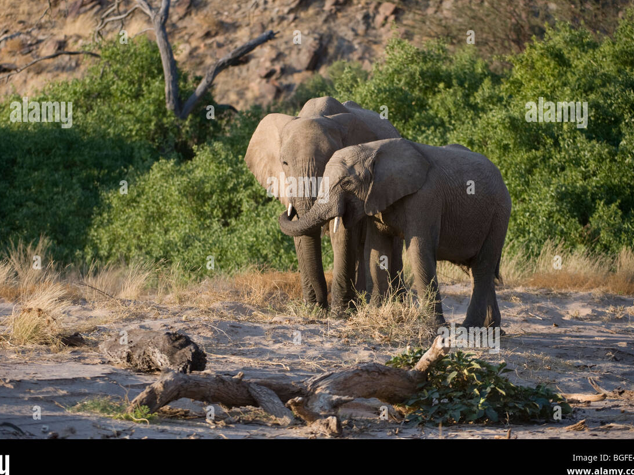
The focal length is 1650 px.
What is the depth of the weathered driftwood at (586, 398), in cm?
1339.8
